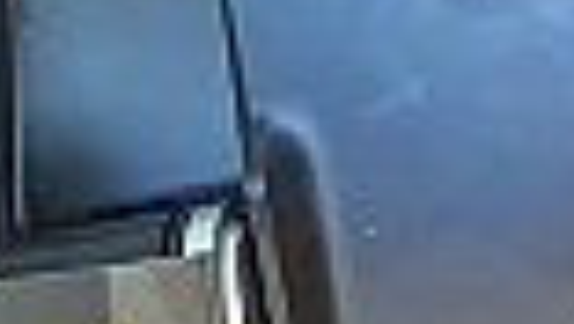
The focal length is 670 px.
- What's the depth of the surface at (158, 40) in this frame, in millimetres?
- 483 mm
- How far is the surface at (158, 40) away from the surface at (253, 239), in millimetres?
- 187 mm
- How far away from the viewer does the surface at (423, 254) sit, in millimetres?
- 393 mm
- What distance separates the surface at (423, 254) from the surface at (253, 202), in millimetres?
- 99 mm
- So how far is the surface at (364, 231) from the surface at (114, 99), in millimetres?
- 213 mm
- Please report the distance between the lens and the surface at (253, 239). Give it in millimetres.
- 376 mm
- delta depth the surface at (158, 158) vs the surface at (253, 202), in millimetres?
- 86 mm
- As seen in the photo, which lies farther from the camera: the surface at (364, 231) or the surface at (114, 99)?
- the surface at (114, 99)
